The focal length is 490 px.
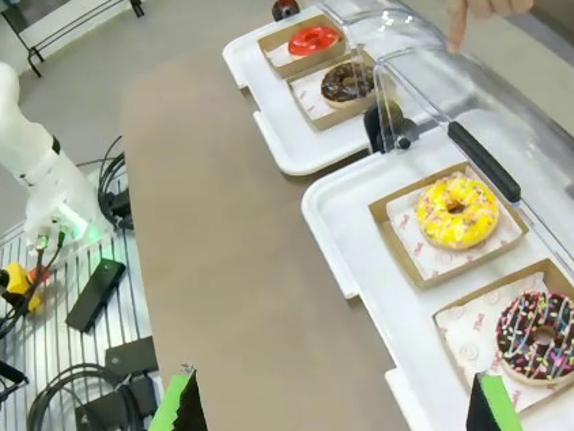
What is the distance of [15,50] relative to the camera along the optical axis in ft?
12.051

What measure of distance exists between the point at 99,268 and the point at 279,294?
1.573 feet

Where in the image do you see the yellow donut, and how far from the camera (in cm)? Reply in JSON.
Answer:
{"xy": [456, 212], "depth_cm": 55.5}

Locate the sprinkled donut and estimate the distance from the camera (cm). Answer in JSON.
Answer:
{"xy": [542, 333], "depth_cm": 41.1}

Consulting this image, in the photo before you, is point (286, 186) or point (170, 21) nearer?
point (286, 186)

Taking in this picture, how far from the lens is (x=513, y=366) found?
1.330 feet

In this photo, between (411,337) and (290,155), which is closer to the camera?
(411,337)

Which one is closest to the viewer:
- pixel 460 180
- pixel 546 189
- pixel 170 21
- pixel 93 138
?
pixel 546 189

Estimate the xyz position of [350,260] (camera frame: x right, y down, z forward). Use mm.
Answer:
(74, 52, 570)

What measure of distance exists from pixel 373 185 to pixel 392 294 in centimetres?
16.0

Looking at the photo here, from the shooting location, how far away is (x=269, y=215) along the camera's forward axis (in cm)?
66.5

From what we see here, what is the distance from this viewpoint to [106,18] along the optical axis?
3913 mm

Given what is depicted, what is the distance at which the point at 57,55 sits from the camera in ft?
12.714

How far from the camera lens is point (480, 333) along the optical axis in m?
0.456

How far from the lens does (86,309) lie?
2.797ft

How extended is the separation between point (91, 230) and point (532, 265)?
0.840 metres

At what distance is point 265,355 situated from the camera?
535 mm

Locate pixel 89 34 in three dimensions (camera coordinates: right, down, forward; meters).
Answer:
(-1.724, -1.596, 3.890)

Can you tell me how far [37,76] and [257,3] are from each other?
2.020m
